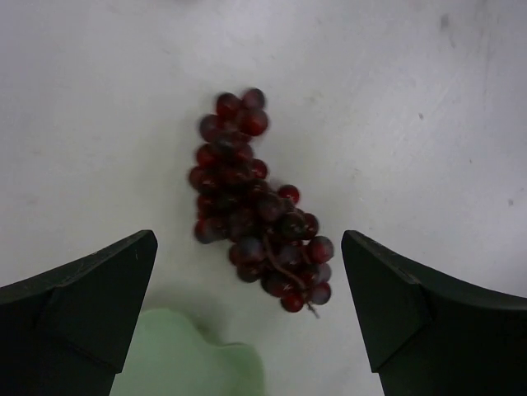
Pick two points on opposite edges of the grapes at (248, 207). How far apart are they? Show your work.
Actual span ~ 15.8 cm
Opposite edges: (206, 115), (296, 311)
Span in the image = sqrt((296 - 206)**2 + (311 - 115)**2) = 216 px
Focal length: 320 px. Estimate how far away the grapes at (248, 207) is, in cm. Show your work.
Depth = focal length * actual span / span in the image = 320 * 15.8 / 216 = 23.4 cm
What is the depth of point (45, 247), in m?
0.283
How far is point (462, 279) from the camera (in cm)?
31.9
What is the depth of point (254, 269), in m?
0.233
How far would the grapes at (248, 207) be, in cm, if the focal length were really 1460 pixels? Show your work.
Depth = focal length * actual span / span in the image = 1460 * 15.8 / 216 = 106.8 cm
